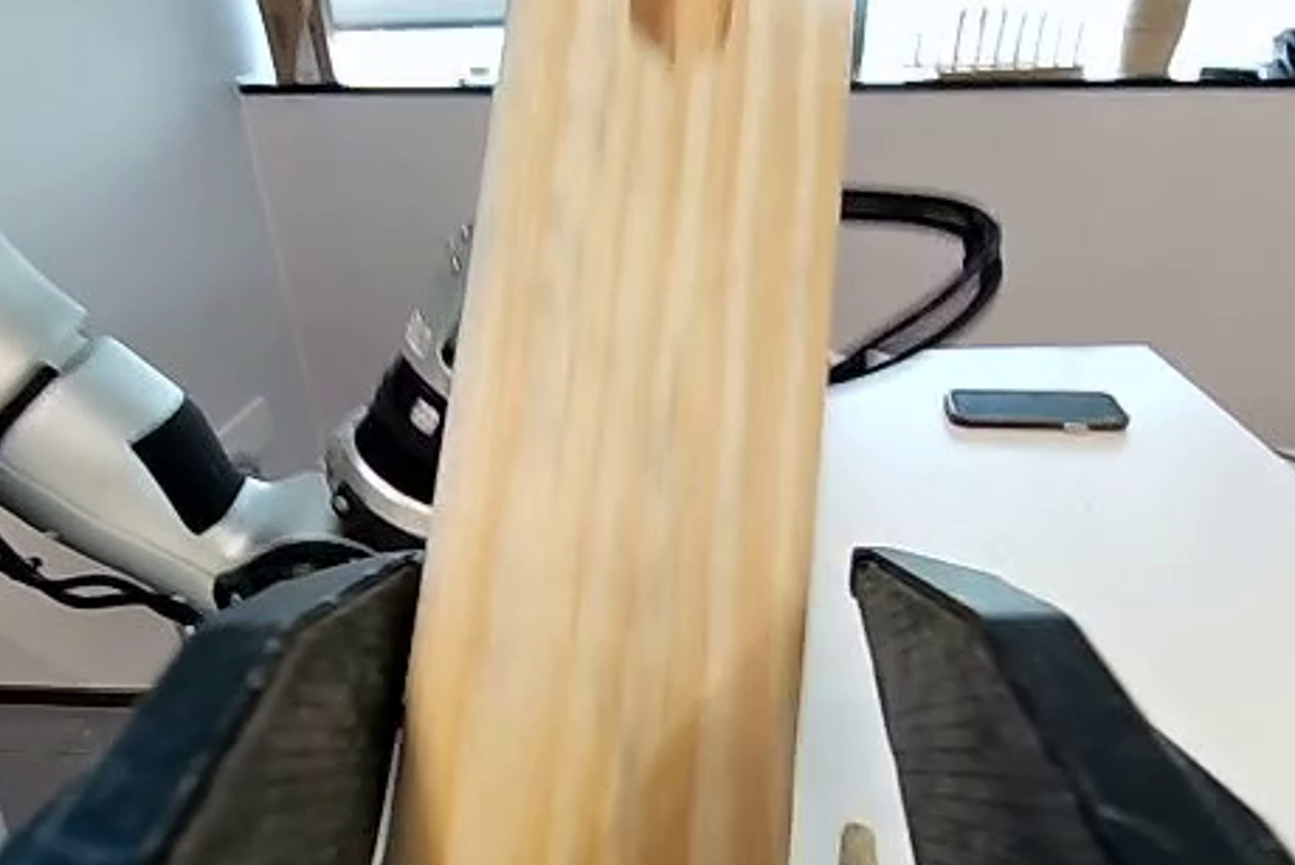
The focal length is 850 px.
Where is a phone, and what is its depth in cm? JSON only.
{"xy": [967, 407], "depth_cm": 83.4}
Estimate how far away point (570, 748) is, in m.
0.082
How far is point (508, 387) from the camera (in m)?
0.091
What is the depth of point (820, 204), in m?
0.097
